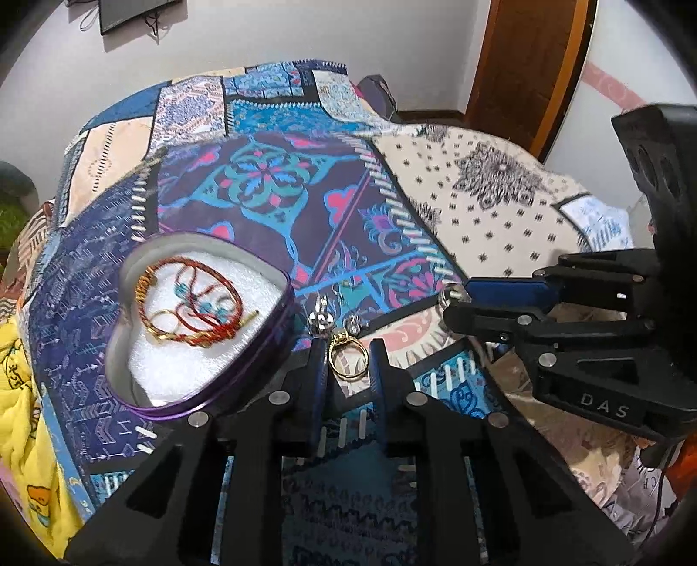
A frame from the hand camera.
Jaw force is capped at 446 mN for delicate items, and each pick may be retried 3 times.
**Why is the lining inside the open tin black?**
The lining inside the tin is actually white, not black.

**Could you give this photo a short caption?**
Gripper sorting jewellery on patterned fabric

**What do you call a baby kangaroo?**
A joey

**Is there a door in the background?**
Yes, a brown one

**Compare the point located at x=346, y=362 with the surface at x=306, y=188: which one is closer to the camera?**
point located at x=346, y=362

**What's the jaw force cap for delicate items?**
The jaw force is capped at 446 mN for delicate items.

